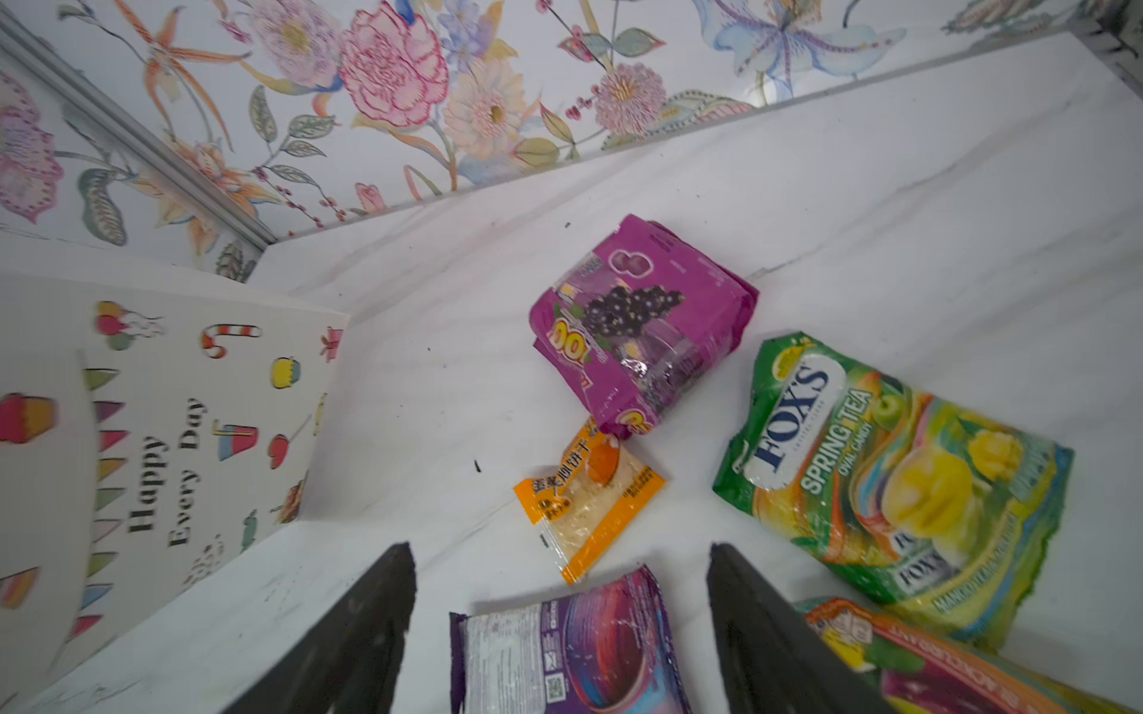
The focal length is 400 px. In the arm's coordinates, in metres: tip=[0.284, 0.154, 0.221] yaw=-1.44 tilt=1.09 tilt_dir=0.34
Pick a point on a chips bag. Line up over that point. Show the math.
Chips bag: at (585, 501)
Spot straight below the gripper: (675, 598)
Gap right in the image: about -0.054 m
Gap up in the image: about 0.058 m
Image right, in the arm's axes = (cos(yaw), sin(yaw)) = (cos(-1.44), sin(-1.44)) = (0.130, -0.991)
Image up, in the arm's axes = (-sin(yaw), cos(yaw)) = (0.991, 0.130)
Move = gap right * image right + gap up * image up = -0.054 * (0.130, -0.991) + 0.058 * (0.991, 0.130) = (0.050, 0.061) m
New position = tip + move = (0.284, 0.154) + (0.050, 0.061) = (0.334, 0.215) m
Length of the move = sqrt(0.050^2 + 0.061^2) = 0.079 m
Lined up already (within 0.02 m)? 0.079 >= 0.02, so no
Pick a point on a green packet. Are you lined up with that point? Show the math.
Green packet: at (918, 494)
Spot straight below the gripper: (675, 598)
Gap right in the image: about 0.145 m
Gap up in the image: about 0.042 m
Image right, in the arm's axes = (cos(yaw), sin(yaw)) = (cos(-1.44), sin(-1.44)) = (0.130, -0.991)
Image up, in the arm's axes = (-sin(yaw), cos(yaw)) = (0.991, 0.130)
Move = gap right * image right + gap up * image up = 0.145 * (0.130, -0.991) + 0.042 * (0.991, 0.130) = (0.060, -0.138) m
New position = tip + move = (0.284, 0.154) + (0.060, -0.138) = (0.344, 0.016) m
Length of the move = sqrt(0.060^2 + (-0.138)^2) = 0.150 m
Lined up (within 0.02 m)? 0.150 >= 0.02, so no
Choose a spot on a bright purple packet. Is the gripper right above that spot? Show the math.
Bright purple packet: at (640, 318)
Spot straight below the gripper: (675, 598)
Gap right in the image: about 0.009 m, after correcting for the viewing angle (in raw pixels, the point is left of the landing spot)
Gap up in the image: about 0.175 m
Image right, in the arm's axes = (cos(yaw), sin(yaw)) = (cos(-1.44), sin(-1.44)) = (0.130, -0.991)
Image up, in the arm's axes = (-sin(yaw), cos(yaw)) = (0.991, 0.130)
Move = gap right * image right + gap up * image up = 0.009 * (0.130, -0.991) + 0.175 * (0.991, 0.130) = (0.175, 0.014) m
New position = tip + move = (0.284, 0.154) + (0.175, 0.014) = (0.459, 0.168) m
Length of the move = sqrt(0.175^2 + 0.014^2) = 0.176 m
Lined up (within 0.02 m)? 0.176 >= 0.02, so no
